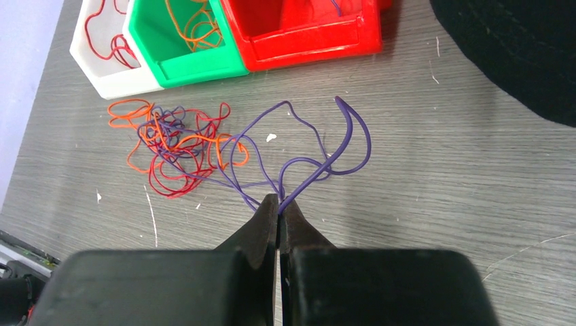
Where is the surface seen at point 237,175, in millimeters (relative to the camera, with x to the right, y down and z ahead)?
(-46, 9, 287)

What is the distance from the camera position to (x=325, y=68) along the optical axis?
0.262 m

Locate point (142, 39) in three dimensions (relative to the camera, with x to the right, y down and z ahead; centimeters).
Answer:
(-14.5, -13.1, 29.8)

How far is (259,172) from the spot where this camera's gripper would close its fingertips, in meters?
0.128

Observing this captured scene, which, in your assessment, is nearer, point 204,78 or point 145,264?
point 145,264

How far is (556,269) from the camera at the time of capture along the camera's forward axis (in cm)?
16.2

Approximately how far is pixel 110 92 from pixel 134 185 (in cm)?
12.6

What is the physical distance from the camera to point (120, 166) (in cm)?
39.0

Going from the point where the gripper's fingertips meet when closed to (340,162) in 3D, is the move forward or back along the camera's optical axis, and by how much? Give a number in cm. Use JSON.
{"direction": "forward", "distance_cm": 8.8}

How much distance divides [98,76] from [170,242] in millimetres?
235

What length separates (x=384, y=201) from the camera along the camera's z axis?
0.704 feet

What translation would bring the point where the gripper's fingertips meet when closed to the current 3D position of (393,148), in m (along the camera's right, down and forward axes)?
(0.084, -0.032, 0.070)

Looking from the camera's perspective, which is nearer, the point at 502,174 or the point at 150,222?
the point at 502,174

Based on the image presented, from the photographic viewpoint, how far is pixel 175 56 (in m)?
0.333

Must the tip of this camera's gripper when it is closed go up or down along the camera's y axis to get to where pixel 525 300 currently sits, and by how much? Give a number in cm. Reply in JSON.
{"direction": "down", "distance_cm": 5.8}

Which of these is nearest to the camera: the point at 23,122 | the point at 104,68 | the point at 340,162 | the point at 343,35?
the point at 343,35

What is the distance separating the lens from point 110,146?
41.2 centimetres

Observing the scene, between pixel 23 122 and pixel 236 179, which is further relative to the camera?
pixel 23 122

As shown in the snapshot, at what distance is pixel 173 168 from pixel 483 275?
0.989 ft

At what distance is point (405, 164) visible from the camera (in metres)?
0.213

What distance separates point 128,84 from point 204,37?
110 millimetres

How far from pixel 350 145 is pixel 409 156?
45 mm

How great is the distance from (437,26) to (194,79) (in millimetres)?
223

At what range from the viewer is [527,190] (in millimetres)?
175

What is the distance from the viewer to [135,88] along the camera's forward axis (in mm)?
352

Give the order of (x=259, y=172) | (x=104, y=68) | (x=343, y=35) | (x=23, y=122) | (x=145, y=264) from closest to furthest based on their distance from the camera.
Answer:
(x=145, y=264), (x=343, y=35), (x=259, y=172), (x=104, y=68), (x=23, y=122)

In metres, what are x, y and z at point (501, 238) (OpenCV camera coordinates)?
(0.132, 0.044, 0.176)
